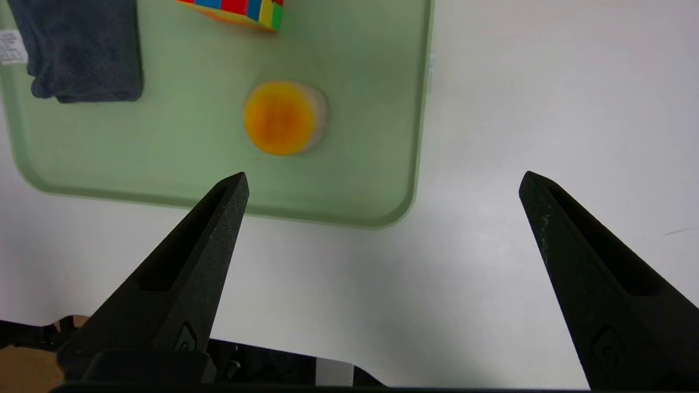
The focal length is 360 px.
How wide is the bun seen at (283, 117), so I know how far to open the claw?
About 6.3 cm
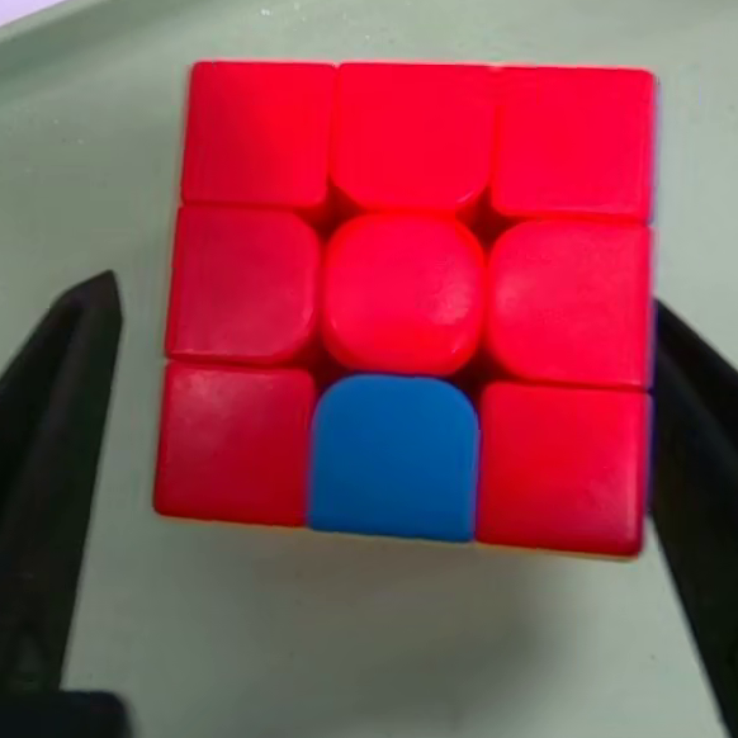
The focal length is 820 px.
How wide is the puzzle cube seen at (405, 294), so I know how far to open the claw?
About 5.6 cm
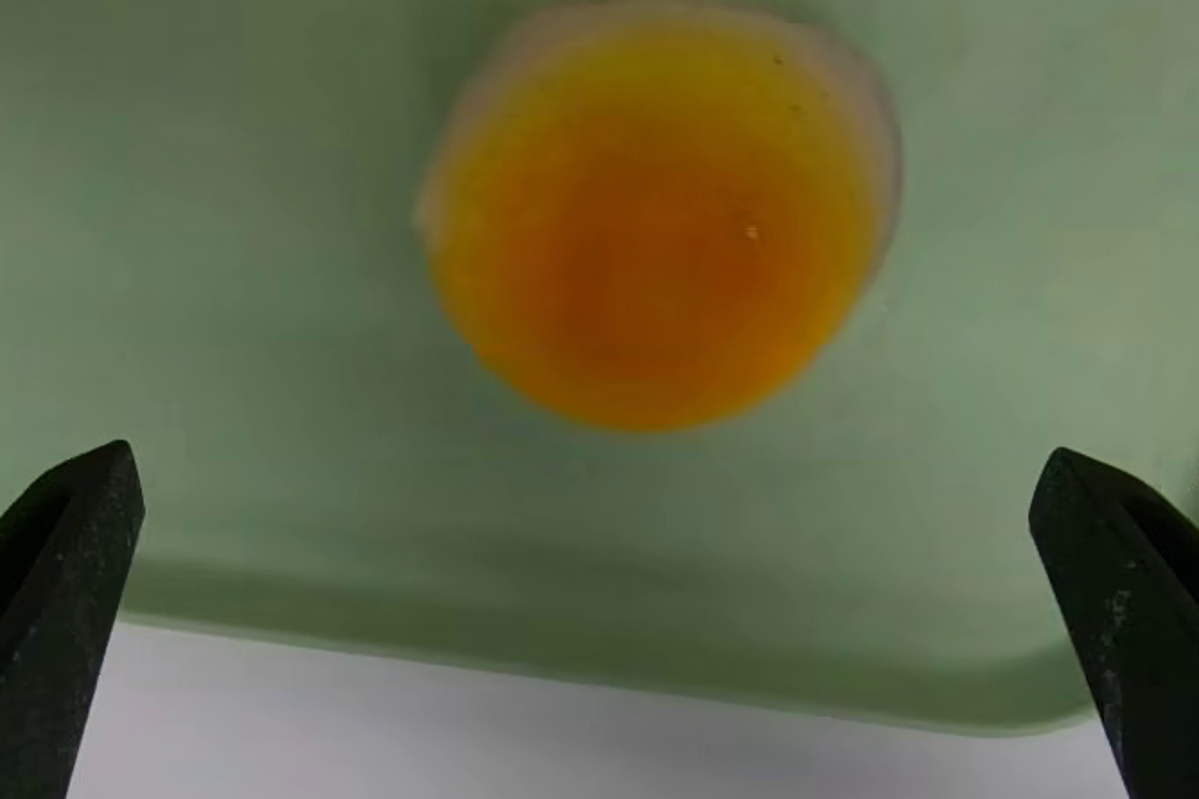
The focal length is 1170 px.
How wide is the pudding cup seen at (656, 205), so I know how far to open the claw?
About 5.5 cm
